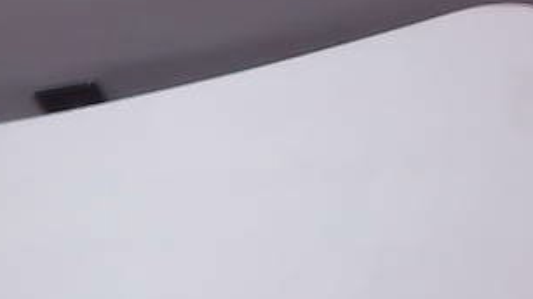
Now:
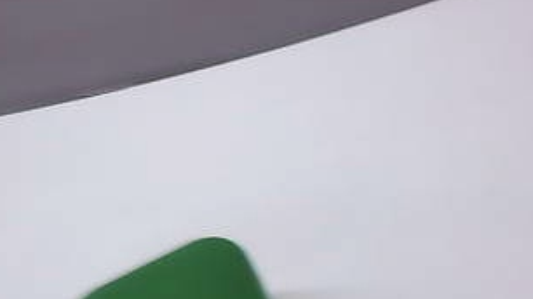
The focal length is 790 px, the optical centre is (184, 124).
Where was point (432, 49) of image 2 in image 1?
[409, 81]
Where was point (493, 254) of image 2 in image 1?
out of view
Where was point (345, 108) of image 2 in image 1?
[320, 142]
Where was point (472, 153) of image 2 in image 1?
[450, 198]
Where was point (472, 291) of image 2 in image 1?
out of view
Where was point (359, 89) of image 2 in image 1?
[334, 121]
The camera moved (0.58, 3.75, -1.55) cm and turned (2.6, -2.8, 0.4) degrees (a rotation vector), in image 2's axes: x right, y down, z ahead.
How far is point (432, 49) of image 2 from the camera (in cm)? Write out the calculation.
Match in image 1: (409, 81)
Lens distortion: small
Without the rotation = (409, 81) rotated by (-2.6, 2.8, -0.4) degrees = (451, 115)
Parallax in y = 115 - 49 = 66 px
Pixels from centre = 115 - 124 = -9 px
Depth = (focal length × move down - pixels from centre × move ahead) / parallax = (790 × 3.75 - (-9) × (-1.55)) / 66 = (2962.5 - 13.95) / 66 = 2948.55 / 66 = 44.7 cm
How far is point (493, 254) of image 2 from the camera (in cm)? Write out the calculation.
Match in image 1: out of view, so can't triangulate
Estimated depth ≈ 34.7 cm
